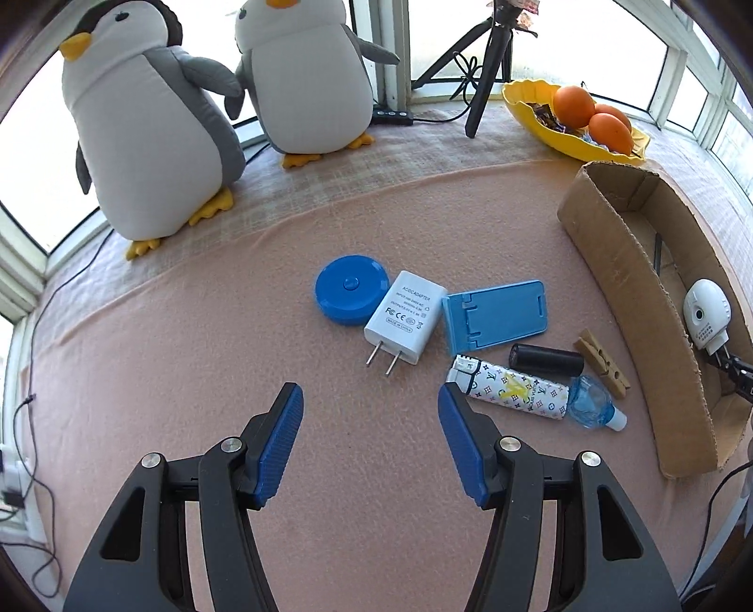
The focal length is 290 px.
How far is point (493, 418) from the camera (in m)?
0.154
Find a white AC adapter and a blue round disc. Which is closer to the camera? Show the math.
White AC adapter: at (404, 321), depth: about 16.3 cm
Blue round disc: at (351, 285), depth: about 18.7 cm
Compare the depths: 16.3 < 18.7
Answer: white AC adapter
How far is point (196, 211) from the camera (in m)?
0.251
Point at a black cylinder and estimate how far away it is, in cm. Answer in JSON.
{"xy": [532, 360], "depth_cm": 15.5}
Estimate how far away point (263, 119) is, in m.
0.229
